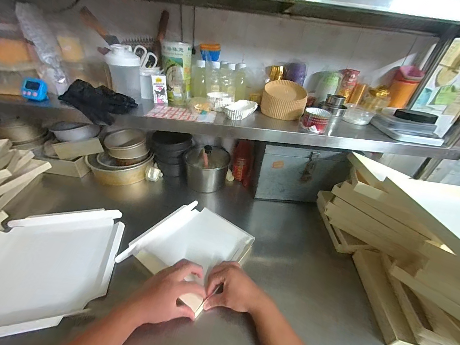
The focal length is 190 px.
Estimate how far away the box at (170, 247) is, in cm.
58.4
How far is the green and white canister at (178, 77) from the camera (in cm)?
67.9
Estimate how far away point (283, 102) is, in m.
0.630
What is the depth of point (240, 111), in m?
0.632
